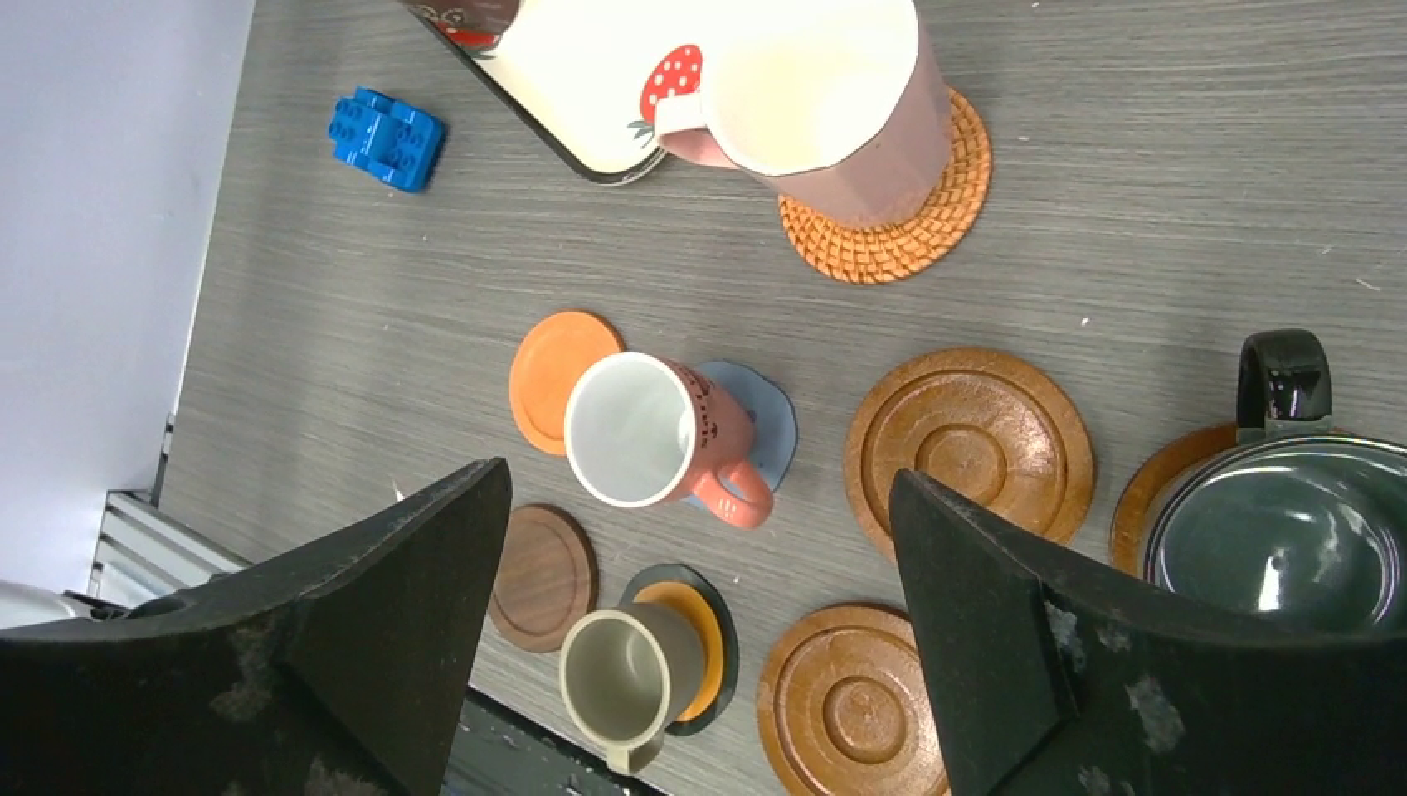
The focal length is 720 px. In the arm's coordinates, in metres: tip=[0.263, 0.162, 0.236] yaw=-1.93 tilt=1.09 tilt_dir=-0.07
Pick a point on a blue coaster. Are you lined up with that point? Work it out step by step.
Blue coaster: at (759, 397)
Spot straight below the gripper: (925, 490)
Error right in the picture ≈ -0.084 m
Error up in the picture ≈ 0.050 m
Picture right, in the arm's axes = (cos(yaw), sin(yaw)) = (cos(-1.93), sin(-1.93)) = (-0.352, -0.936)
Picture up, in the arm's axes = (-sin(yaw), cos(yaw)) = (0.936, -0.352)
Move = error right × picture right + error up × picture up = -0.084 × (-0.352, -0.936) + 0.050 × (0.936, -0.352) = (0.076, 0.061) m
Target = tip + move = (0.263, 0.162) + (0.076, 0.061) = (0.339, 0.223) m
Length of the move = √(0.076² + 0.061²) = 0.097 m
Lined up (within 0.02 m)? 0.097 ≥ 0.02, so no
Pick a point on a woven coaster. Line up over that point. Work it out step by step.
Woven coaster: at (871, 256)
Spot straight below the gripper: (925, 490)
Error right in the picture ≈ -0.019 m
Error up in the picture ≈ 0.116 m
Picture right, in the arm's axes = (cos(yaw), sin(yaw)) = (cos(-1.93), sin(-1.93)) = (-0.352, -0.936)
Picture up, in the arm's axes = (-sin(yaw), cos(yaw)) = (0.936, -0.352)
Move = error right × picture right + error up × picture up = -0.019 × (-0.352, -0.936) + 0.116 × (0.936, -0.352) = (0.115, -0.023) m
Target = tip + move = (0.263, 0.162) + (0.115, -0.023) = (0.378, 0.139) m
Length of the move = √(0.115² + (-0.023)²) = 0.117 m
Lined up before moving (within 0.02 m)? 0.117 ≥ 0.02, so no
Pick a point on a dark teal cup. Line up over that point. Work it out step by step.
Dark teal cup: at (1276, 538)
Spot straight below the gripper: (925, 490)
Error right in the picture ≈ 0.132 m
Error up in the picture ≈ -0.018 m
Picture right, in the arm's axes = (cos(yaw), sin(yaw)) = (cos(-1.93), sin(-1.93)) = (-0.352, -0.936)
Picture up, in the arm's axes = (-sin(yaw), cos(yaw)) = (0.936, -0.352)
Move = error right × picture right + error up × picture up = 0.132 × (-0.352, -0.936) + (-0.018) × (0.936, -0.352) = (-0.063, -0.117) m
Target = tip + move = (0.263, 0.162) + (-0.063, -0.117) = (0.200, 0.045) m
Length of the move = √((-0.063)² + (-0.117)²) = 0.133 m
Lined up before moving (within 0.02 m)? 0.133 ≥ 0.02, so no
